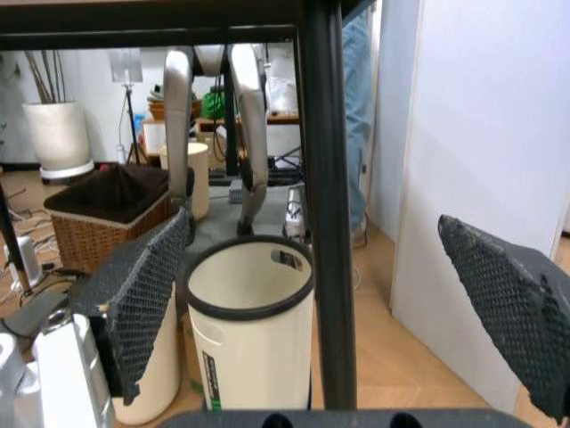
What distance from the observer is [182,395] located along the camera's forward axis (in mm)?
837

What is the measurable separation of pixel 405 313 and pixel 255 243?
688 mm

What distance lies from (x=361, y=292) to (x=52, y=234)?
1.784 m

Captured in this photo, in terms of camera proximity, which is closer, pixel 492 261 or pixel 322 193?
pixel 492 261

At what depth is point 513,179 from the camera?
0.667 m

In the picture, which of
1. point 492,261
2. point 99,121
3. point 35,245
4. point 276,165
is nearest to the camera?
point 492,261

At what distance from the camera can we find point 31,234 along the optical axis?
171.5cm

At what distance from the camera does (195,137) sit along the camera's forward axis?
2212 mm

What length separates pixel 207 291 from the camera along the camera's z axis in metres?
0.540

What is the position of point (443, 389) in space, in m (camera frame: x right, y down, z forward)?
(0.470, 0.377, 0.840)

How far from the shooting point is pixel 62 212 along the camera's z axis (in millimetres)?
1016

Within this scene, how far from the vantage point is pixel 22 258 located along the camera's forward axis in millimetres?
1245

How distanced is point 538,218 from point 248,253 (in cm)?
64.5

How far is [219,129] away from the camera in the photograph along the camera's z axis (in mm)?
2255

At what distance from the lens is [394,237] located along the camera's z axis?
1558 millimetres

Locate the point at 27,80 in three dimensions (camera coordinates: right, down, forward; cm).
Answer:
(-234.9, -94.0, 262.5)

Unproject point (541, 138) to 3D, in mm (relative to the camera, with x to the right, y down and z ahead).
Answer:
(555, -126, 612)

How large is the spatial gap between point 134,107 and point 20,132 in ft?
3.880

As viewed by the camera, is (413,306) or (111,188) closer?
(413,306)

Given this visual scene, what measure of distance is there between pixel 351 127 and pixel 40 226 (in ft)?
6.398

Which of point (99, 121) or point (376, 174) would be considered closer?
point (376, 174)

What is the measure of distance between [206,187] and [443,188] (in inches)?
44.31

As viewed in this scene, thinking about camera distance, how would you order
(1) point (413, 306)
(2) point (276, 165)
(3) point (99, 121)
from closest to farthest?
(1) point (413, 306), (2) point (276, 165), (3) point (99, 121)
